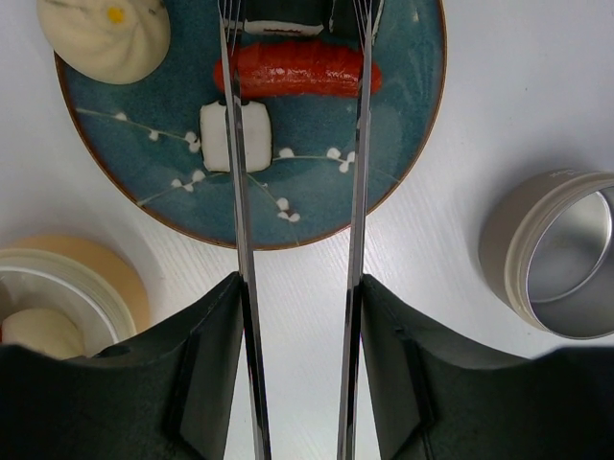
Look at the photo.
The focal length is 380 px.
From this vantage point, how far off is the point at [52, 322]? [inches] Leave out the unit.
9
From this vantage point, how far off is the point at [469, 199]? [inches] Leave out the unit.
11
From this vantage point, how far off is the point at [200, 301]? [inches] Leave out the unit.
4
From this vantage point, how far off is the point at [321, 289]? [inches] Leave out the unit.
11
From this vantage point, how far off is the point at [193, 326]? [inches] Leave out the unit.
4
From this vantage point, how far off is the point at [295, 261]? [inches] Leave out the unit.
11
